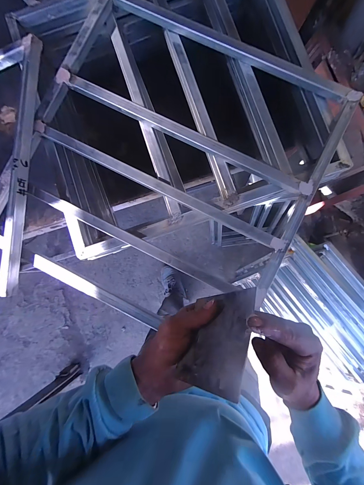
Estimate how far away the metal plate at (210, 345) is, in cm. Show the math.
Opposite edges: (252, 287), (231, 402)
True span ~ 13.6 cm
Span in pixels = sqrt((252 - 231)**2 + (402 - 287)**2) = 117 px
Focal length ~ 230 px
Distance = focal length * true span / span in pixels = 230 * 13.6 / 117 = 26.7 cm
